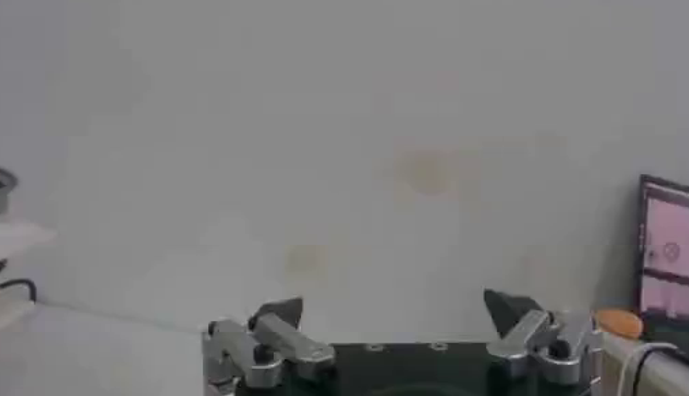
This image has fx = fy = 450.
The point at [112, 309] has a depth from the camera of 675 mm.
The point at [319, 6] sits 654 mm from the camera.
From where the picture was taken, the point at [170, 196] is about 667 mm away.
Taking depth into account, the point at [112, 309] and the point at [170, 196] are 189 mm apart.
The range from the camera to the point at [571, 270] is 718 mm.
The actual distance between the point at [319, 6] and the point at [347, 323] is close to 482 mm.
